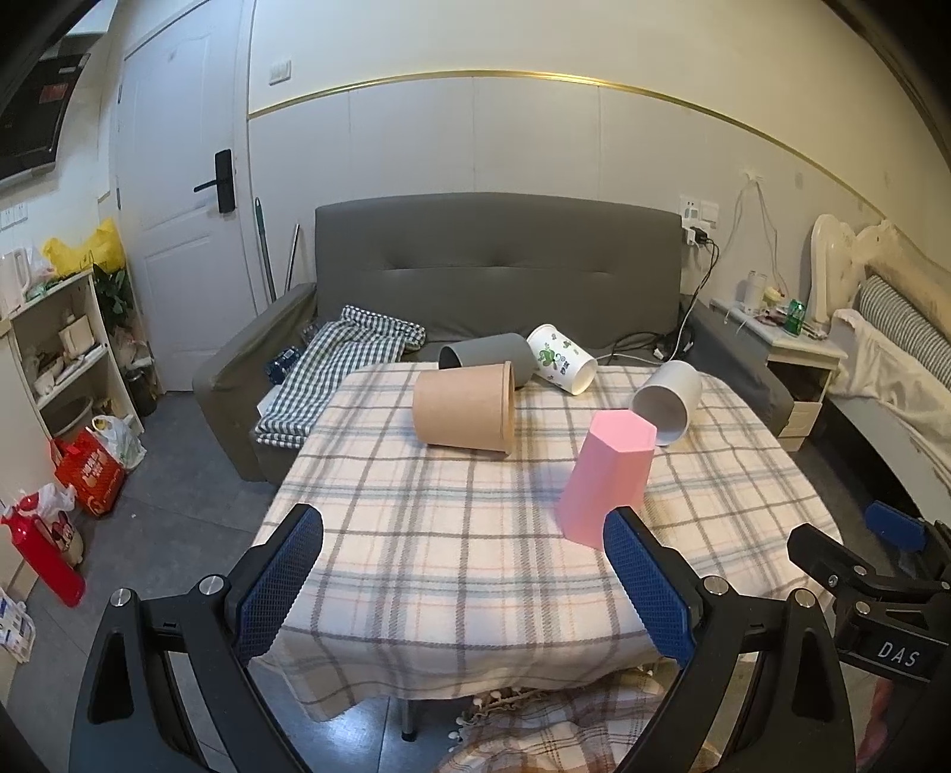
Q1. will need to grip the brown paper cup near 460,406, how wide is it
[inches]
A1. Roughly 3.6 in.

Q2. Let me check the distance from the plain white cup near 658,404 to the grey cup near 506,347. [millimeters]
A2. Roughly 189 mm.

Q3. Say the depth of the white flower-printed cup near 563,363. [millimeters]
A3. Roughly 431 mm.

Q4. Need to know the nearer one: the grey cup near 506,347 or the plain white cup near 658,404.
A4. The plain white cup.

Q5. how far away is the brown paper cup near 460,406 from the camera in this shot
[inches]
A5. Roughly 12.7 in.

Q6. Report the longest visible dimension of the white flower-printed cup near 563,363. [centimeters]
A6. Roughly 10.0 cm.

